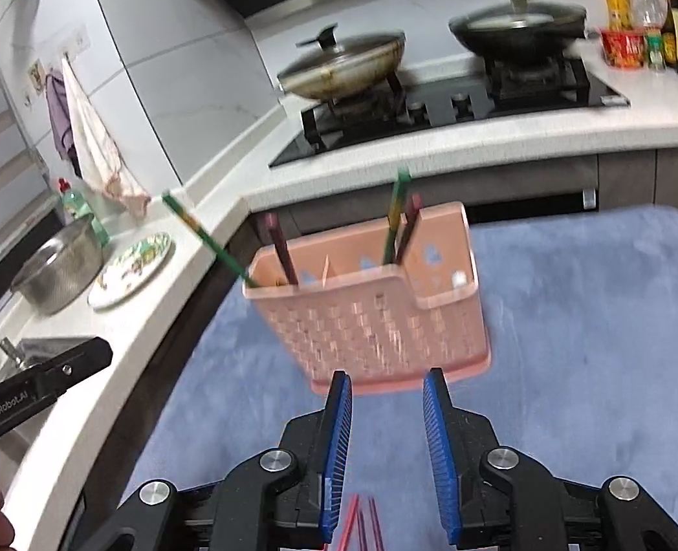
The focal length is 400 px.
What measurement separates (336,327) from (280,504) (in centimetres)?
26.0

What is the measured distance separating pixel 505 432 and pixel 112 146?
35.92 inches

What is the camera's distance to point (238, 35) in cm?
103.6

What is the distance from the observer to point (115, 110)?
2.388ft

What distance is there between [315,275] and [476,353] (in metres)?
0.165

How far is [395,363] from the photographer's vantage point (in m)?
0.351

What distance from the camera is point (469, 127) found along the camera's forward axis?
2.196ft

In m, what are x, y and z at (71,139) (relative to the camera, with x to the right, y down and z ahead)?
(-0.629, -0.313, 0.740)

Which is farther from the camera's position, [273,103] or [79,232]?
[273,103]

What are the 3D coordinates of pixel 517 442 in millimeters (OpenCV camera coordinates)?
(143, 137, 283)

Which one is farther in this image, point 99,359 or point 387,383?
point 387,383

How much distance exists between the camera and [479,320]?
317 mm

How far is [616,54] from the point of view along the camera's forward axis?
722 mm

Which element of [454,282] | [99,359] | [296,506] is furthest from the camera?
[454,282]

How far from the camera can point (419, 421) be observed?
0.336 meters

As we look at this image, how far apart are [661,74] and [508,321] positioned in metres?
0.857

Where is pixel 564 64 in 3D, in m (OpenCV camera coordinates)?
(0.506, -0.499, 0.729)

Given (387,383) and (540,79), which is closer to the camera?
(387,383)

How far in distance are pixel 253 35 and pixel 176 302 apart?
950 mm

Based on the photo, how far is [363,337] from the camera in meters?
0.333

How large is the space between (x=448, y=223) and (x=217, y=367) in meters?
0.346

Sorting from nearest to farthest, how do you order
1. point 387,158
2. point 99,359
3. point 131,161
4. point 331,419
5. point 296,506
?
1. point 296,506
2. point 331,419
3. point 99,359
4. point 387,158
5. point 131,161

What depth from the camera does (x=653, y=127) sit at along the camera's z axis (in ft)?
1.570
